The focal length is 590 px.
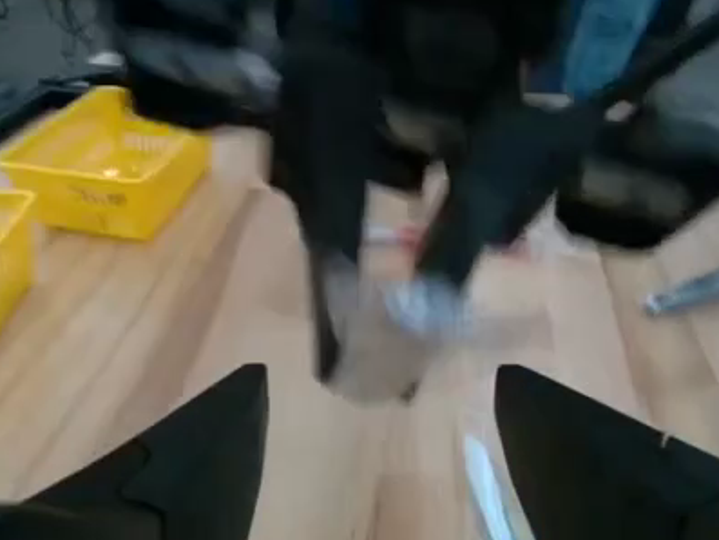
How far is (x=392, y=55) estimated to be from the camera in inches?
6.46

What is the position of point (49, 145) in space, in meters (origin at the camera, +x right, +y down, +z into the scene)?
(-0.235, -0.094, 0.435)

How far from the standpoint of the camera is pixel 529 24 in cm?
16.3

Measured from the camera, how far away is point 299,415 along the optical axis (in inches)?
11.84

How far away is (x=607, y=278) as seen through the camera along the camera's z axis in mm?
418

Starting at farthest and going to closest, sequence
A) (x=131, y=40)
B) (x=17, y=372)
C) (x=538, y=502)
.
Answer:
1. (x=17, y=372)
2. (x=131, y=40)
3. (x=538, y=502)

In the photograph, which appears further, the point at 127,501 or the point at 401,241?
the point at 401,241

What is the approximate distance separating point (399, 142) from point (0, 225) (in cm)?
29.2

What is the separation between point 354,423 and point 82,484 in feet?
0.804

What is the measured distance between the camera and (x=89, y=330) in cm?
33.9

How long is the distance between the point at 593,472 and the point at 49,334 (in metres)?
0.335

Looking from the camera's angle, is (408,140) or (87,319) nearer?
(408,140)

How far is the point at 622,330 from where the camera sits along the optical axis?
373mm

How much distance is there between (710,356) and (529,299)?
4.33 inches

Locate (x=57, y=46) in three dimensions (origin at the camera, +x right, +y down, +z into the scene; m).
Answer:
(-1.704, -1.258, 3.252)

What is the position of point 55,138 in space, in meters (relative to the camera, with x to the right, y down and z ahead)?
(-0.234, -0.101, 0.443)

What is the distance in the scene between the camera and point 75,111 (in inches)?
18.41

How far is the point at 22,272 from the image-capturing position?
0.351m

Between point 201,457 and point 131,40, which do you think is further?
point 131,40

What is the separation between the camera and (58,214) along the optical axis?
0.406 m

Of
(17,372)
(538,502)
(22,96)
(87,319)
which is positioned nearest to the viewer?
(538,502)

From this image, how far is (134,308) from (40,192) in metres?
0.116

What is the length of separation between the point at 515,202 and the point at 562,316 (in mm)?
252
